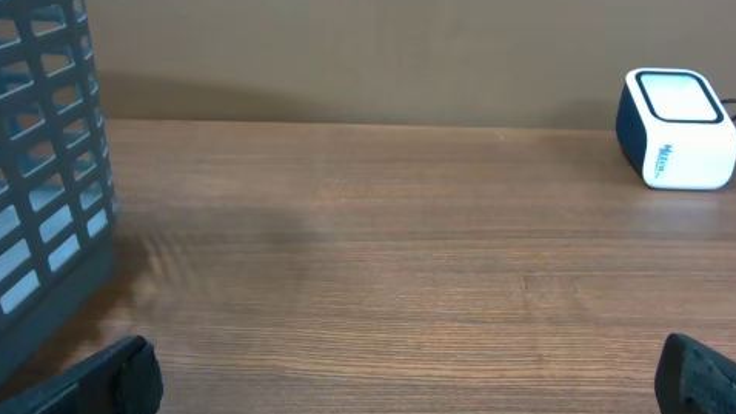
Nearer to camera: the spot at pixel (236, 120), or the scanner located at (679, 128)?
A: the spot at pixel (236, 120)
B: the scanner located at (679, 128)
Answer: B: the scanner located at (679, 128)
Say the depth of the spot at pixel (436, 270).
A: 79.8 cm
B: 166.4 cm
C: 347.0 cm
D: 38.3 cm
Answer: D: 38.3 cm
Is the spot at pixel (199, 267) nearer than 50 cm to the camera or not?
A: Yes
B: No
Answer: A: Yes
Estimate how far from the lens the spot at pixel (633, 251) is.
A: 11.8 cm
B: 6.4 cm
C: 39.2 cm
D: 21.4 cm
Answer: C: 39.2 cm
Camera distance of the spot at pixel (430, 110)?
A: 62.0 cm
B: 115.1 cm
Answer: A: 62.0 cm
